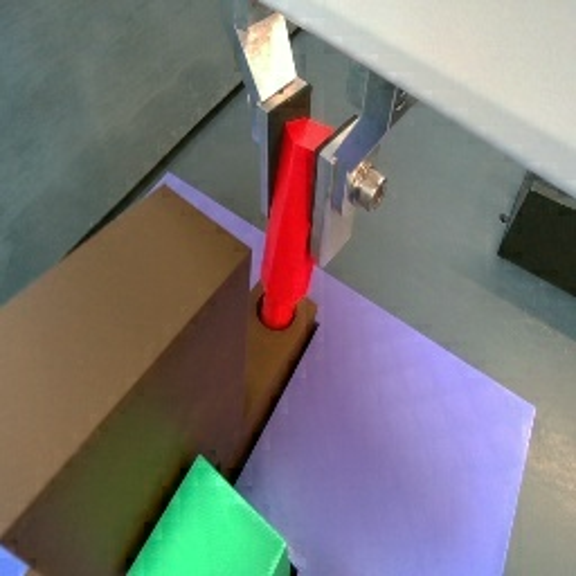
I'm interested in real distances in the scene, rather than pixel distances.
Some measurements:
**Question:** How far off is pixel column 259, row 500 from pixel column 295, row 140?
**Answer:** I'd say 0.106 m.

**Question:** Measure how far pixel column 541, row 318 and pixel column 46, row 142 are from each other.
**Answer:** They're about 0.368 m apart.

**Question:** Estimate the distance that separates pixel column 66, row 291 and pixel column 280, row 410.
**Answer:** Just about 0.105 m.

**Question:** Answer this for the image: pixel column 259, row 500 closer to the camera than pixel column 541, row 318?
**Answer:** Yes

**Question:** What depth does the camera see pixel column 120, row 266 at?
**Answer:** Roughly 0.079 m from the viewpoint.

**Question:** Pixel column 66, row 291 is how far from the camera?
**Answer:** It's roughly 0.074 m from the lens.

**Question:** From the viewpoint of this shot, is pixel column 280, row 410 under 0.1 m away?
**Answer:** No

